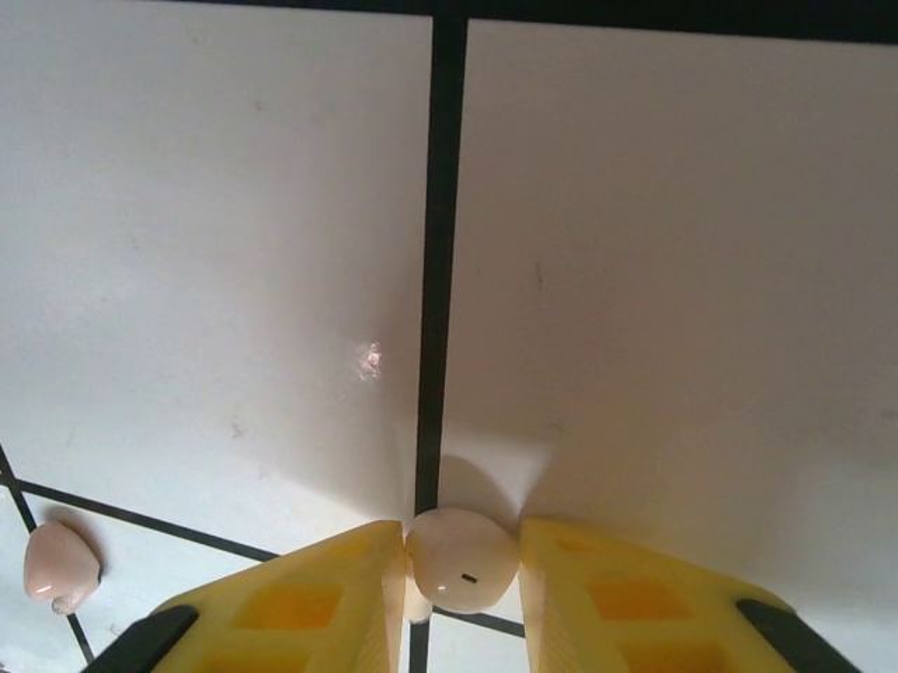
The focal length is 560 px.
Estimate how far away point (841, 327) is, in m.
0.06
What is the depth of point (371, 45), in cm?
6.2
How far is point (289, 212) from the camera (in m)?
0.07
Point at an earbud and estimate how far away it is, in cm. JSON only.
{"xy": [463, 557], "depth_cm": 8.7}
